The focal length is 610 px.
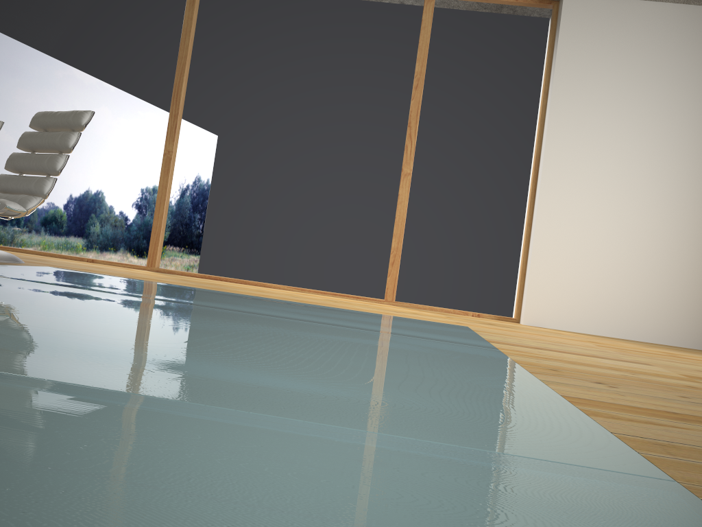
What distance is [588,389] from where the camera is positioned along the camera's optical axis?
4.96ft

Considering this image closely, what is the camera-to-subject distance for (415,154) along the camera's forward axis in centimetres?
465

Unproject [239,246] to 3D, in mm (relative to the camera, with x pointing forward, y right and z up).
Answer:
(4730, -867, -6)

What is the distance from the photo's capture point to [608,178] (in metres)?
4.37

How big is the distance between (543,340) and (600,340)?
97cm

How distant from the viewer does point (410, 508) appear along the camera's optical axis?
0.56m

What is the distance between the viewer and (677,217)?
14.2 feet

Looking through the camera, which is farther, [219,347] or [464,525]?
[219,347]

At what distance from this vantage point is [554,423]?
3.39 ft

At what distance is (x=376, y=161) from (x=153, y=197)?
5.85ft

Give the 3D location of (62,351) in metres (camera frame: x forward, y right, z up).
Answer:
(1.07, -0.51, -0.19)

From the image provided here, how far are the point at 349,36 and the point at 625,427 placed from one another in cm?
418

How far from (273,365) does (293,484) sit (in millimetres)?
658

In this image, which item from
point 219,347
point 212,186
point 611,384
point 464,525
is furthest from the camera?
point 212,186

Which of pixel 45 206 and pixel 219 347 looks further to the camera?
pixel 45 206

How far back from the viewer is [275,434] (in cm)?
74

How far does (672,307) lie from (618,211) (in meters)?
0.77

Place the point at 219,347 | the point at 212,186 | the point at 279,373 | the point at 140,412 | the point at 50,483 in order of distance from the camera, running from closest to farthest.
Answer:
the point at 50,483, the point at 140,412, the point at 279,373, the point at 219,347, the point at 212,186

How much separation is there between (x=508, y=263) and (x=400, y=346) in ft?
9.32

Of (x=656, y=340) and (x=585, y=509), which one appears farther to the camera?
(x=656, y=340)

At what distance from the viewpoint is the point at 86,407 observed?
0.75 metres

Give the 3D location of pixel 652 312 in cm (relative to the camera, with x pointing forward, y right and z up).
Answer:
(429, 213, -47)

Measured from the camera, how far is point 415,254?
181 inches
